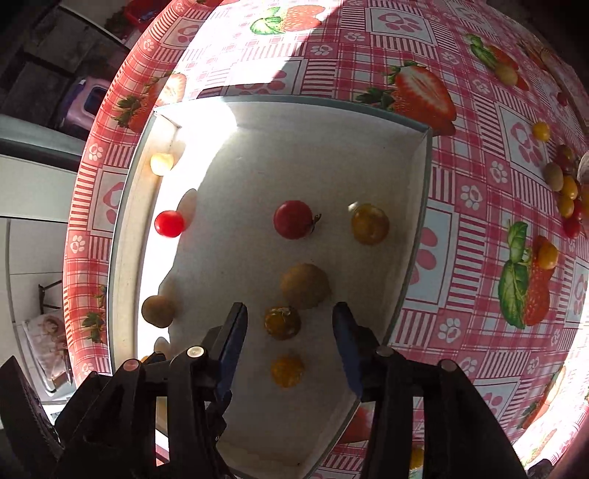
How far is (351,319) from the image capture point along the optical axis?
0.10m

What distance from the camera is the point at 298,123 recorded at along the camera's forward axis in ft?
0.44

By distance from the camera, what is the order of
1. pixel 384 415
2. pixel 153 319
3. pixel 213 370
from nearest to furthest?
pixel 384 415 < pixel 213 370 < pixel 153 319

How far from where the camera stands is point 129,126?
171 millimetres

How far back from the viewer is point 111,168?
170 mm

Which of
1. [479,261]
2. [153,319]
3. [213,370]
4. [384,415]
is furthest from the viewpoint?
[153,319]

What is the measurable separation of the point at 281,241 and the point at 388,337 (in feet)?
0.28

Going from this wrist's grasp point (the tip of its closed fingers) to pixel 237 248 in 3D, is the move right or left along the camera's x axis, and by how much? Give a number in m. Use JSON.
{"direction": "left", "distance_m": 0.036}

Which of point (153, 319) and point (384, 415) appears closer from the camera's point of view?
point (384, 415)

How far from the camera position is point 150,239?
17.5 centimetres

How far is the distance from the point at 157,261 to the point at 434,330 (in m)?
0.22

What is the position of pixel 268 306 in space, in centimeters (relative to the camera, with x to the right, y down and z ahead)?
(-1.3, 3.7, 14.7)

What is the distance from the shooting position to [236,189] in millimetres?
154

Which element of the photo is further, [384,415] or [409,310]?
[409,310]

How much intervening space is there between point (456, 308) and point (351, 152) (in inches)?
5.03

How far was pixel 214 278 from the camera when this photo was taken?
157 mm

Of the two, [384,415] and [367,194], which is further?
[367,194]

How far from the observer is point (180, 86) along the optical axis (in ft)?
0.58

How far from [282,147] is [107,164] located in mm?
186

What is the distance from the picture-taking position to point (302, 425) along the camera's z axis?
14.0 centimetres

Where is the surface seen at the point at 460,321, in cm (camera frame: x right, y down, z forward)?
(11.9, 4.8, 11.8)

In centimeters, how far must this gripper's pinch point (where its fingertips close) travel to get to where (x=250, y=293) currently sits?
3.5

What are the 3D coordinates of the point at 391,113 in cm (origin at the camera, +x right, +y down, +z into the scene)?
(5.7, -7.6, 9.9)

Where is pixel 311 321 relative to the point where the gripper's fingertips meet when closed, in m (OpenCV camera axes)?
(0.013, 0.008, 0.011)

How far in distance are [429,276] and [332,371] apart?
8.9cm

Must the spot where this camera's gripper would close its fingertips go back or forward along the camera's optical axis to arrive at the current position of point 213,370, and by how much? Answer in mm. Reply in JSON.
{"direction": "back", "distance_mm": 56}

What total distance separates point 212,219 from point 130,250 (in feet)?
0.29
